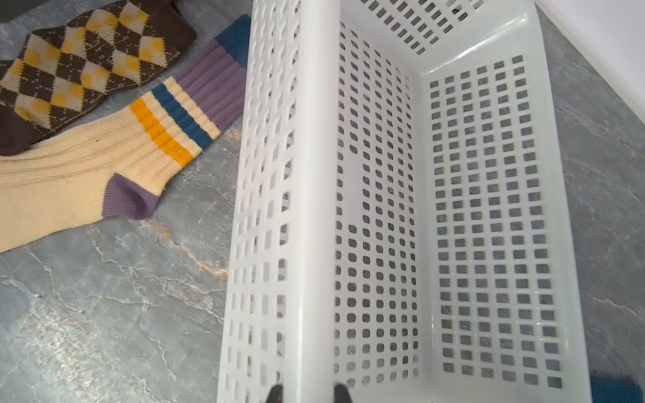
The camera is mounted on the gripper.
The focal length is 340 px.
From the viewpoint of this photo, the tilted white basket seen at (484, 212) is 25.5 centimetres away.
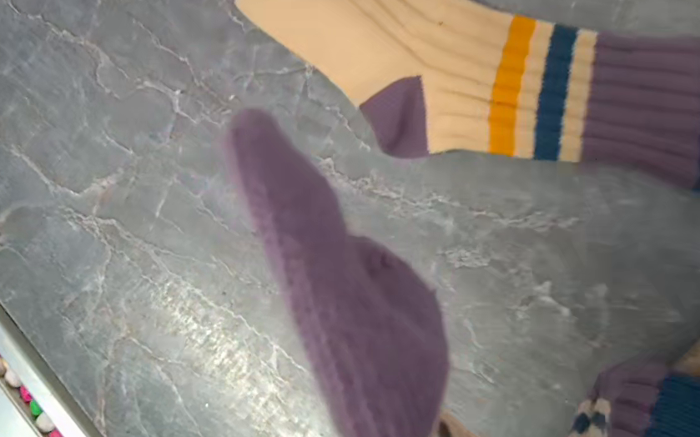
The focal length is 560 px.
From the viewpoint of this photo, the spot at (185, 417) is 30.7 centimetres away.
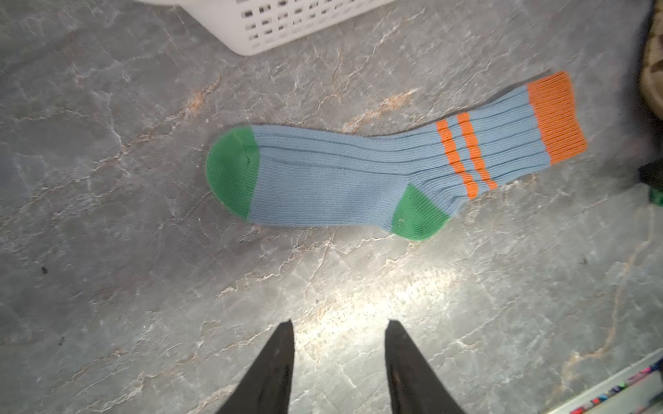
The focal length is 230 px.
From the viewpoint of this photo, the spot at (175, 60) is 18.5 centimetres away.
